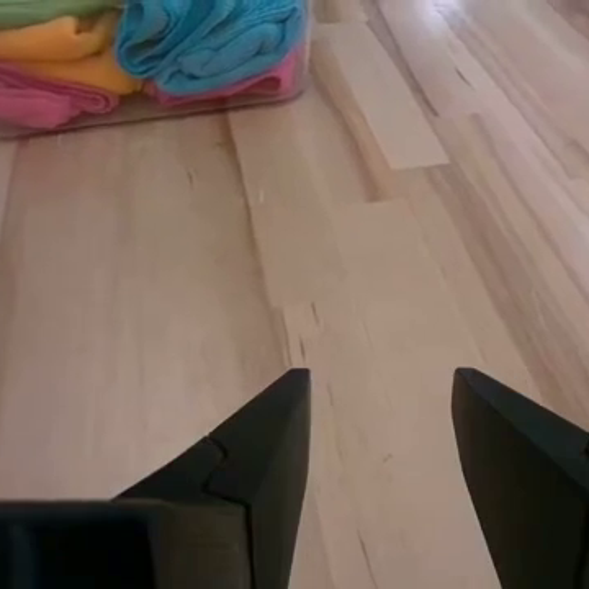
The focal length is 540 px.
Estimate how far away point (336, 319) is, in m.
0.265
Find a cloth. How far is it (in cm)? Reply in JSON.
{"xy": [72, 38], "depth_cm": 31.7}
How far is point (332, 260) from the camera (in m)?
0.289
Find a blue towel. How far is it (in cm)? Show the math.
Location: (192, 43)
Opposite edges: (116, 48), (292, 48)
Size in pixels = 292 - 116 = 176 px
Actual size ≈ 11.1 cm
Distance = focal length × actual size / size in pixels = 540 × 11.1 / 176 = 34.1 cm
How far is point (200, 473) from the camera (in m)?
0.064
